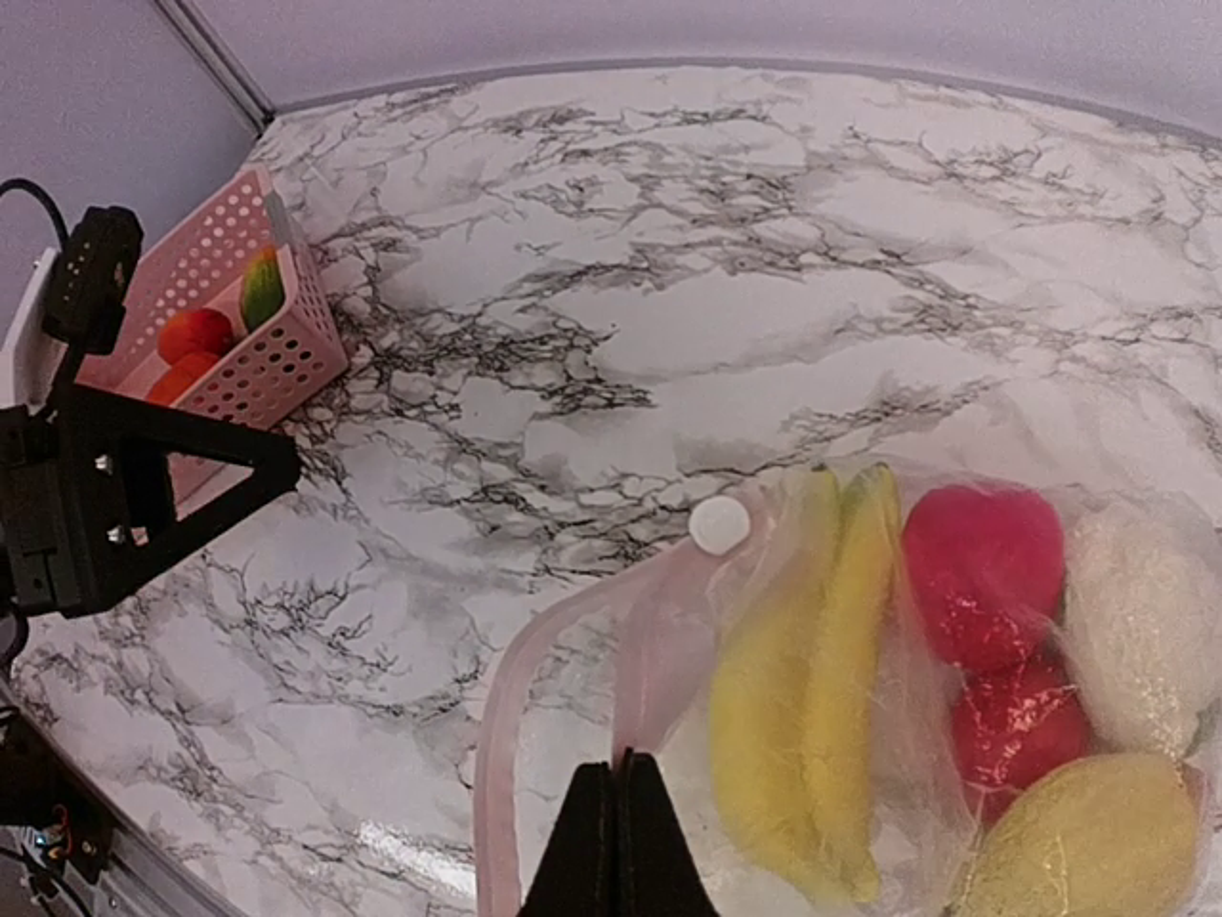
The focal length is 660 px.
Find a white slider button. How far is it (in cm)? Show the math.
Pixel: (720, 526)
Opposite edges: (697, 545), (739, 503)
Size in pixels = √((739 − 697)² + (545 − 503)²) = 59 px
Real size ≈ 3.0 cm
Distance from the camera = focal length × real size / size in pixels = 660 × 3.0 / 59 = 33.6 cm
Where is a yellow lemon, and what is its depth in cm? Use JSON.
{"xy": [1079, 841], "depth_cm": 12.5}
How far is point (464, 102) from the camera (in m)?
0.548
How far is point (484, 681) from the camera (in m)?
0.332
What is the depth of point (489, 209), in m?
0.473
